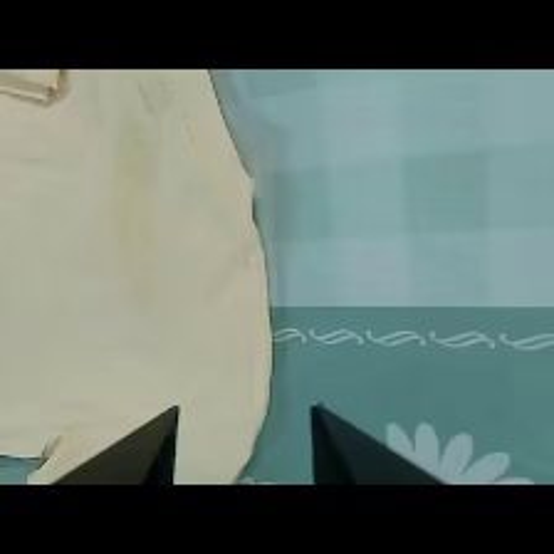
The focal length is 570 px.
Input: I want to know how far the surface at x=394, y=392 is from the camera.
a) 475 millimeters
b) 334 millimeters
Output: b
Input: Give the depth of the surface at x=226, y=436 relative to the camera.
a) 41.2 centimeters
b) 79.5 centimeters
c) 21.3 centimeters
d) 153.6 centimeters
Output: a
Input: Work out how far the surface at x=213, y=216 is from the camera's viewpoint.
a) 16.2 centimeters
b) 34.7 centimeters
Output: b
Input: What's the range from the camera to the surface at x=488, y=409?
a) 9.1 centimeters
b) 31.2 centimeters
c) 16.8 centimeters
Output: b
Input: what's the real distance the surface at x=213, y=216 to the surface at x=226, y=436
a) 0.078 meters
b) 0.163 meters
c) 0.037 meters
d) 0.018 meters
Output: b
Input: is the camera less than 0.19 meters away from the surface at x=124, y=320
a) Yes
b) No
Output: b
